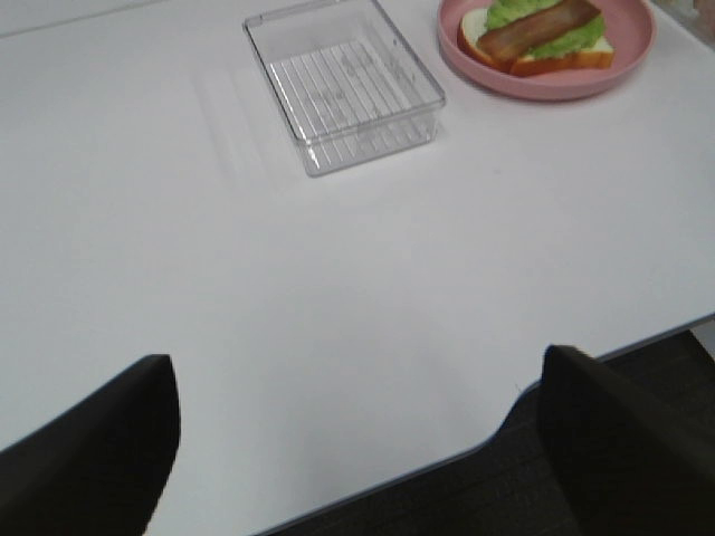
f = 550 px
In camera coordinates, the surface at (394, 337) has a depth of 39 centimetres.
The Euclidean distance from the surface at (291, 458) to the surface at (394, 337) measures 10 centimetres.
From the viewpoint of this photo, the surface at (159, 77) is 57 centimetres away.
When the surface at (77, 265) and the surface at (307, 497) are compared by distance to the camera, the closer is the surface at (307, 497).
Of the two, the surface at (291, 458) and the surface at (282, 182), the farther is the surface at (282, 182).
